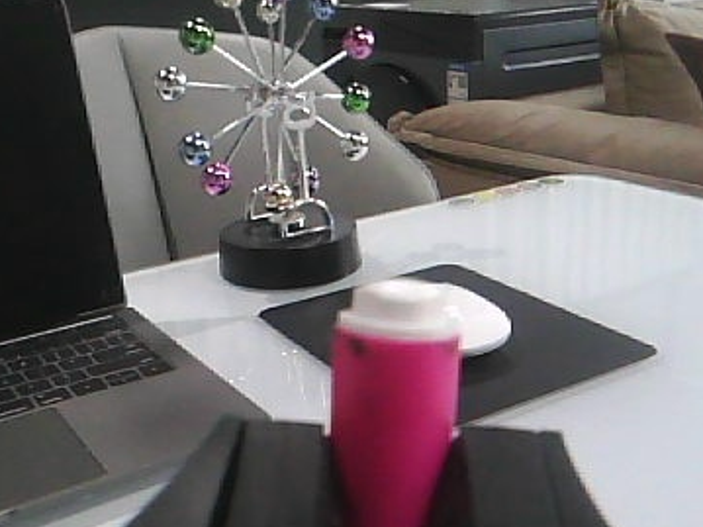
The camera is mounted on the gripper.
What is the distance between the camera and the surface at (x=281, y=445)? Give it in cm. 11.0 centimeters from the camera.
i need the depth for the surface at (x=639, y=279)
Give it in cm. 66.6 centimeters or so.
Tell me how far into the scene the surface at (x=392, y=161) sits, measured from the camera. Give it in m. Depth: 0.913 meters.
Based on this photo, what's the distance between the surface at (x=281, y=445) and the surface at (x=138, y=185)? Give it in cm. Looks like 82.6 centimeters.
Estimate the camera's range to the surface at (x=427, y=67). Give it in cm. The camera is 192.1 centimeters from the surface at (x=427, y=67).
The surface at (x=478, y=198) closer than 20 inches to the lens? No.
